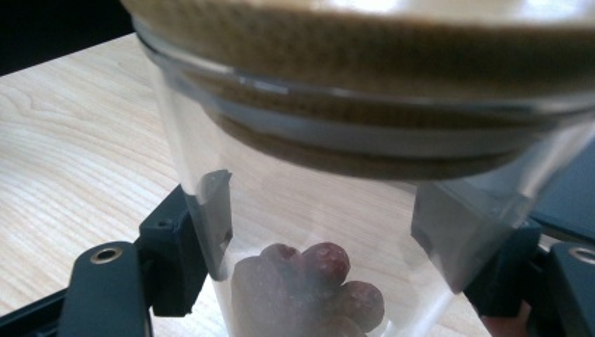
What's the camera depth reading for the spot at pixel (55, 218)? 0.194 metres
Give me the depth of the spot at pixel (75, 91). 0.309 metres
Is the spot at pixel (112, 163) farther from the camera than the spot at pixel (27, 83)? no
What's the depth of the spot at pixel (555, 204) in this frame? 0.209 metres
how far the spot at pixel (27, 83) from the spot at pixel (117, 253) 0.370 metres
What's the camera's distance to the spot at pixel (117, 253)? 0.063 metres
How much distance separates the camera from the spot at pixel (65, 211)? 0.198 metres
